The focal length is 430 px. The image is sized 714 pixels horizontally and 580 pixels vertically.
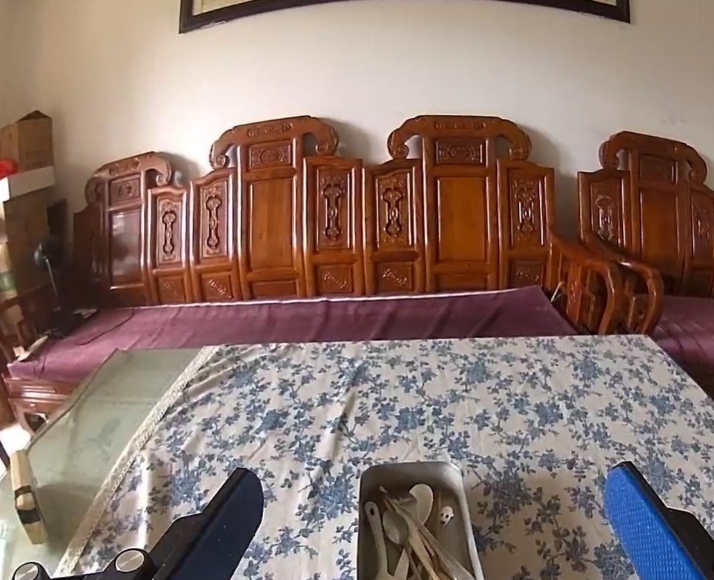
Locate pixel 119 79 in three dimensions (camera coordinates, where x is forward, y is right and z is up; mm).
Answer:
(1565, -1122, 986)

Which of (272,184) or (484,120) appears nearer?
(484,120)

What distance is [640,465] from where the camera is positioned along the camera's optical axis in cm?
47.4

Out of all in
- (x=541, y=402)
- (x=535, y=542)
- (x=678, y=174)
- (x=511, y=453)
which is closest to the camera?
(x=535, y=542)

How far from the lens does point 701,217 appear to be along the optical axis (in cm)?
132.6

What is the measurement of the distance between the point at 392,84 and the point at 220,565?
162.9 cm

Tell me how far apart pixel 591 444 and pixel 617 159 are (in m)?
1.31

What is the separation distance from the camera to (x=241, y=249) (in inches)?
63.62

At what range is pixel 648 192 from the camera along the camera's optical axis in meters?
1.37

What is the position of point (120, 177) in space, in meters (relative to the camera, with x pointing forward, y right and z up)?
(1.656, -1.071, 0.528)

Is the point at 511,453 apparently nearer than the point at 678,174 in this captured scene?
Yes

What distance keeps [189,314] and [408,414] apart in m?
1.13

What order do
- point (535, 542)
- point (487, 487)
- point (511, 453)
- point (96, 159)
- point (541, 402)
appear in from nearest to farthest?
point (535, 542) → point (487, 487) → point (511, 453) → point (541, 402) → point (96, 159)

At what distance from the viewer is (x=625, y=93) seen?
132.4cm

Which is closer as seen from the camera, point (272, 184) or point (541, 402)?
point (541, 402)

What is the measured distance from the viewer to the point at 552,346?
0.85m

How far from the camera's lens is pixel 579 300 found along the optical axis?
1.15m

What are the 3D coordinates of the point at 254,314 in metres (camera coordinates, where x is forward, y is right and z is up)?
(1.451, -0.356, -0.077)

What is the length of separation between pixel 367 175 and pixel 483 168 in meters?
0.42

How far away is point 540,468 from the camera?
512mm

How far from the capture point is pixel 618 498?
0.09 meters

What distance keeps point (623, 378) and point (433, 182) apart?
100.4cm

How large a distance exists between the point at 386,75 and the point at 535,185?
27.24 inches
